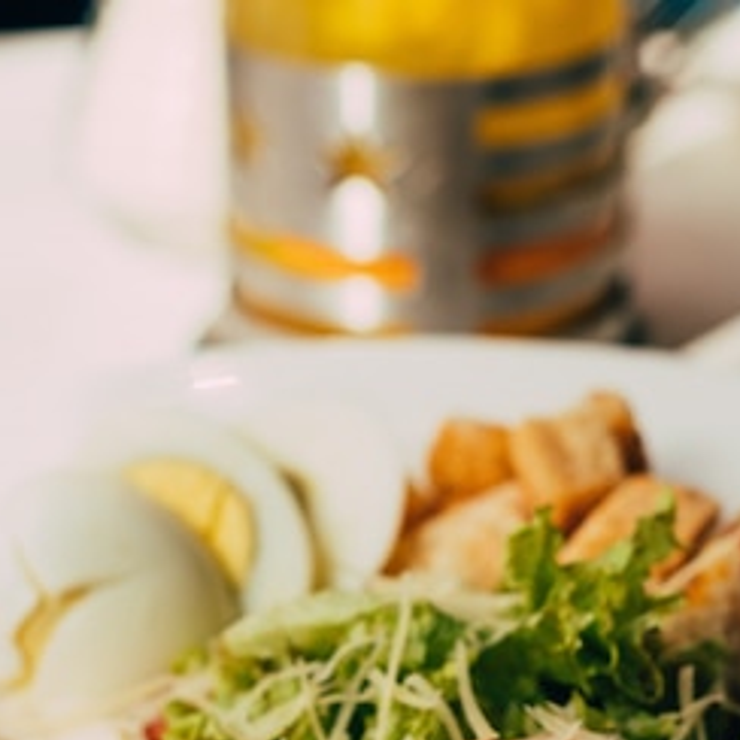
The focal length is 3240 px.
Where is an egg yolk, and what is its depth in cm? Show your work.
Location: (204, 507)
Edge pixels: (147, 459), (253, 556)
Span in the image = √((253 − 147)² + (556 − 459)²) = 144 px
Physical span ≈ 2.6 cm
Distance = focal length × physical span ÷ span in the image = 3240 × 2.6 ÷ 144 = 58.5 cm
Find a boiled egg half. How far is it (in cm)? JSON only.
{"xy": [86, 589], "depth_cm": 56.6}
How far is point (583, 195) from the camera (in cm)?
68.6
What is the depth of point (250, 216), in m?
0.688
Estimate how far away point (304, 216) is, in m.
0.677
